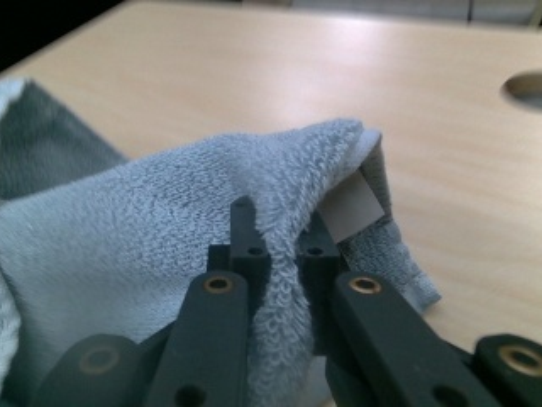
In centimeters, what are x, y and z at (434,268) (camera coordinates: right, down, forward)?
(8.0, 3.2, 19.0)

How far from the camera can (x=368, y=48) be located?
1.131ft

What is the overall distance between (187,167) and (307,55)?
0.274 m

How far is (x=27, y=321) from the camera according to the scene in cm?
10.4

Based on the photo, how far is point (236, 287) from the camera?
6.8 centimetres

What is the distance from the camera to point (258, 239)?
8.4 centimetres

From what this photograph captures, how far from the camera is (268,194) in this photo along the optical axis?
9.5 centimetres

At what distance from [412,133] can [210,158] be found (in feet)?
0.602

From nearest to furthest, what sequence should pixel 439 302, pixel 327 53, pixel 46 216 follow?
pixel 46 216 < pixel 439 302 < pixel 327 53

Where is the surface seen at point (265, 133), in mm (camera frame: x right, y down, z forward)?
(-5, -54, 283)

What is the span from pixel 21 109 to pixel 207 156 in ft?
0.344

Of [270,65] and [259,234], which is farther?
[270,65]

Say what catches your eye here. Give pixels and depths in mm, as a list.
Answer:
- wooden table (302, 77): 328 mm
- pale label (353, 207): 116 mm
- light blue towel (134, 246): 105 mm

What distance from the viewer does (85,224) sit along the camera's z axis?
0.108 m

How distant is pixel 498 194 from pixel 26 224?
229mm

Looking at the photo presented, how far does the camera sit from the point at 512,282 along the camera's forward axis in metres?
0.181

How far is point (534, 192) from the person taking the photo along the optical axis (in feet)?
0.702

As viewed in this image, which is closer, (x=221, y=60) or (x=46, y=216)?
(x=46, y=216)
